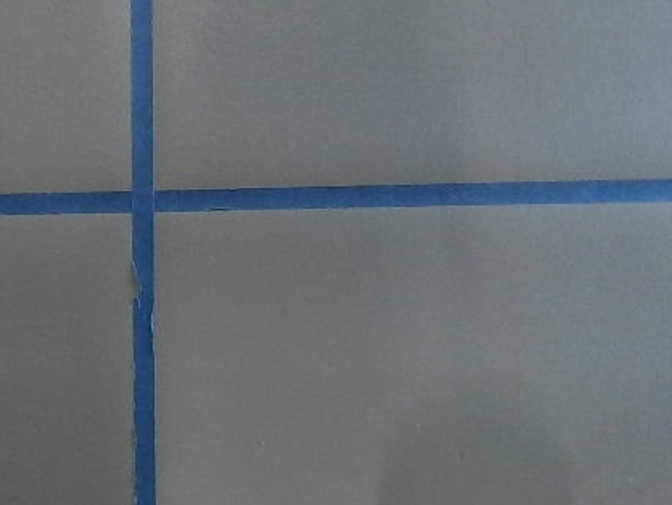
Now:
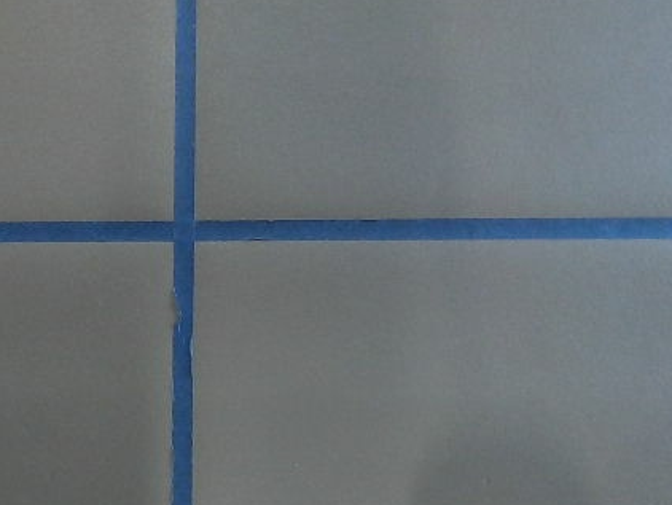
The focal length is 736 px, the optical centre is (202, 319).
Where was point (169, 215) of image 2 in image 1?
[127, 185]
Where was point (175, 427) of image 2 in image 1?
[137, 406]
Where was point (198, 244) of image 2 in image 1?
[157, 215]
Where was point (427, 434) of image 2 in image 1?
[398, 409]
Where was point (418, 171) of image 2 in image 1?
[386, 134]
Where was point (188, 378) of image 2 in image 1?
[150, 355]
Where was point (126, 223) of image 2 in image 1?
[82, 194]
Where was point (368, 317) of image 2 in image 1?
[336, 289]
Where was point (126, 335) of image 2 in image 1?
[84, 311]
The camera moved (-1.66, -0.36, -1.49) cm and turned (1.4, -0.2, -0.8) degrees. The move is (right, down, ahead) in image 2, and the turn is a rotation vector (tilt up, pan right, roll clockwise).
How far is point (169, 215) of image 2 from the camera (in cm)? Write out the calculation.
Same point in image 1: (127, 185)
Lens distortion: small
With the camera's turn undone = (127, 185) rotated by (-1.4, 0.2, 0.8) degrees = (132, 203)
Parallax in x = 132 − 169 = -37 px
Pixels from centre = 132 − 202 = -70 px
Depth = (focal length × move right − pixels from centre × move ahead) / parallax = (736 × (-1.66) − (-70) × (-1.49)) / (-37) = (-1221.76 − 104.3) / (-37) = -1326.06 / (-37) = 35.8 cm
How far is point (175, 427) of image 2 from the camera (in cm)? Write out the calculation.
Same point in image 1: (137, 406)
Lens distortion: small
With the camera's turn undone = (137, 406) rotated by (-1.4, 0.2, 0.8) degrees = (138, 423)
Parallax in x = 138 − 175 = -37 px
Pixels from centre = 138 − 202 = -64 px
Depth = (focal length × move right − pixels from centre × move ahead) / parallax = (736 × (-1.66) − (-64) × (-1.49)) / (-37) = (-1221.76 − 95.36) / (-37) = -1317.12 / (-37) = 35.6 cm
